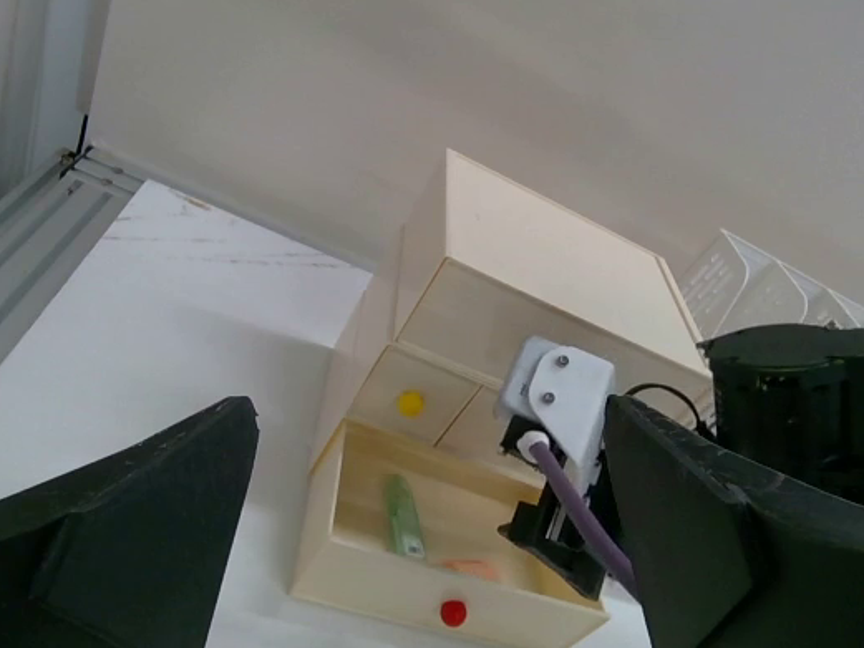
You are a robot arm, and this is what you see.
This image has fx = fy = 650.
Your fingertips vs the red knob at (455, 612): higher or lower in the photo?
The fingertips are higher in the photo.
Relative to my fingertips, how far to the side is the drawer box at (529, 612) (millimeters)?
About 63 millimeters to the right.
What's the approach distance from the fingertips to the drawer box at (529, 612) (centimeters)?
5.9 centimeters or so.
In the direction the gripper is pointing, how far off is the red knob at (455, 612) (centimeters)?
Roughly 5.5 centimeters ahead of the tips.
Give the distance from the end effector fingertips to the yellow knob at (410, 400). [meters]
roughly 0.321 meters
